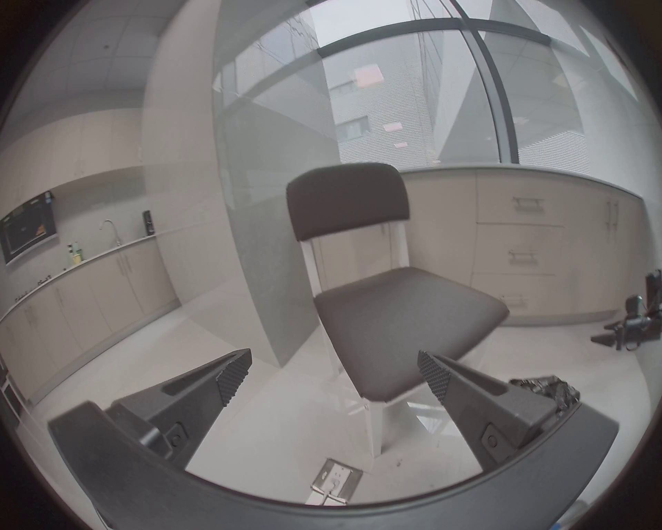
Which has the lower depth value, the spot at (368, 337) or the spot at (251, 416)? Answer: the spot at (368, 337)
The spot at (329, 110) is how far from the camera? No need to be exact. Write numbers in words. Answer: forty-three inches
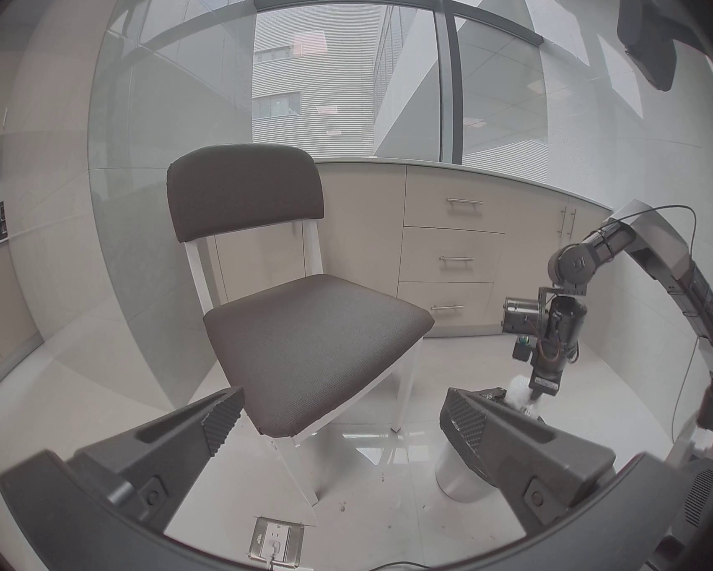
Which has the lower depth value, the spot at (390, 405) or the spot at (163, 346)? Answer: the spot at (163, 346)
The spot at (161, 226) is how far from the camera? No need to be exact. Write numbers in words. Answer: twenty inches
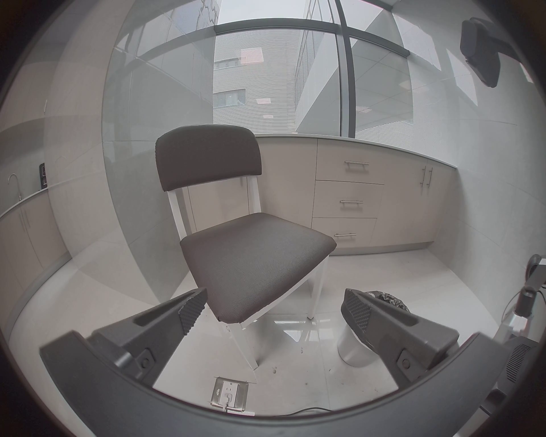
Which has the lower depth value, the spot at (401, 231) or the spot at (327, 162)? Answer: the spot at (327, 162)
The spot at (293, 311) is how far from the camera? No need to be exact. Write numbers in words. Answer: twenty-five inches
